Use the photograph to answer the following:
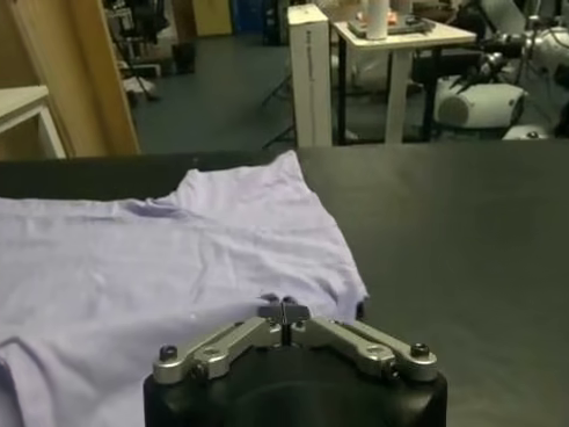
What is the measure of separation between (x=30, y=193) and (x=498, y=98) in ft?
8.73

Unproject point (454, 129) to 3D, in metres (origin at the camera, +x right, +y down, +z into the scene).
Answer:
(1.108, -0.547, 2.559)

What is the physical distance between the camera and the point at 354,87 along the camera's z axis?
3.53 m

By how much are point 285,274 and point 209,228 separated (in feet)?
0.39

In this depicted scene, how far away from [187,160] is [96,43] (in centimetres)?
182.8

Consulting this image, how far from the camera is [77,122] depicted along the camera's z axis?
6.725 feet

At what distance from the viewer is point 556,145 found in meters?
0.52

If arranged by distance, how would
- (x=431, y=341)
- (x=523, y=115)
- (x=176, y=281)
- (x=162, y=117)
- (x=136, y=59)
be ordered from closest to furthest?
(x=431, y=341)
(x=176, y=281)
(x=523, y=115)
(x=162, y=117)
(x=136, y=59)

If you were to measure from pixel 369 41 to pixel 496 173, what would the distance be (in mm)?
894

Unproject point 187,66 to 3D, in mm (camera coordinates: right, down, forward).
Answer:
(-1256, -1880, 4855)

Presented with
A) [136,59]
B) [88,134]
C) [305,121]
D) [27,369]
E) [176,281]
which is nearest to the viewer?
[27,369]

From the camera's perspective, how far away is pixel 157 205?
0.43 metres

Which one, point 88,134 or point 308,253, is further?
point 88,134

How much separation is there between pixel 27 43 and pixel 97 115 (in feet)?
2.07

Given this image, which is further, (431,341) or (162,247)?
(162,247)

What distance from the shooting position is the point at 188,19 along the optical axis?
22.036 feet

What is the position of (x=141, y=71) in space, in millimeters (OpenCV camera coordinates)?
(-1776, -1761, 4657)

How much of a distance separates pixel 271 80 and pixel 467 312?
161.55 inches

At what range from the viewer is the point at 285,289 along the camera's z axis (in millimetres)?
307

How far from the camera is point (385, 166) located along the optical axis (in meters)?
0.50

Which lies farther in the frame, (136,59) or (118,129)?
(136,59)

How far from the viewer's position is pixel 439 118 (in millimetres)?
2585

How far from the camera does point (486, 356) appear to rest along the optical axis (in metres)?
0.26
